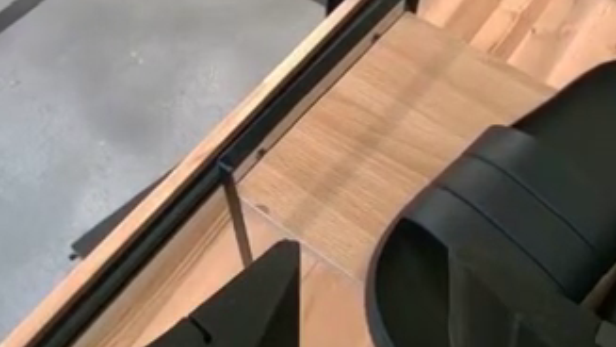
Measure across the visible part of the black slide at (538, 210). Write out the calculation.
Real span ~ 9.3 cm
Endpoints: (474, 142), (600, 276)
Span in the image = sqrt((600 - 474)**2 + (276 - 142)**2) = 184 px
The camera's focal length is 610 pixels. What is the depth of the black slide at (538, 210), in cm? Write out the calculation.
Depth = focal length * real span / span in the image = 610 * 9.3 / 184 = 30.8 cm
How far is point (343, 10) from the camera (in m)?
0.633
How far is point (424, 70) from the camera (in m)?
0.427
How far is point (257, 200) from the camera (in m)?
0.368
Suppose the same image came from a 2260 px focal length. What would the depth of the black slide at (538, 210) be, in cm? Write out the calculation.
Depth = focal length * real span / span in the image = 2260 * 9.3 / 184 = 114.2 cm
